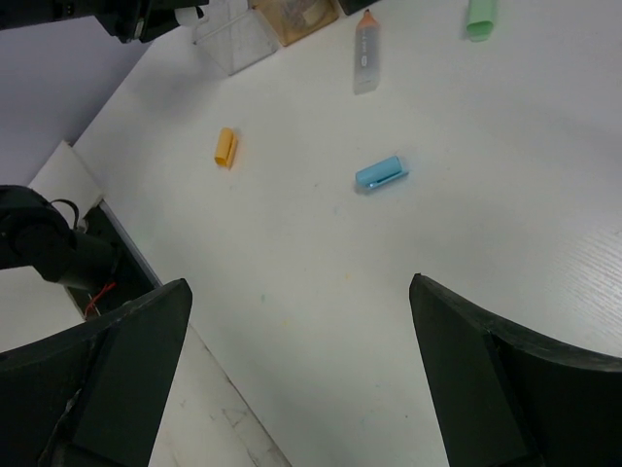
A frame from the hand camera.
If the image gets a direction arrow showing which way the gripper must move to reach the blue cap seen at [387, 170], does it point right or left?
Right.
If this photo were rotated 90 degrees clockwise, would the yellow cap seen at [227, 141] end up below or above the blue cap seen at [387, 170]?
Above.
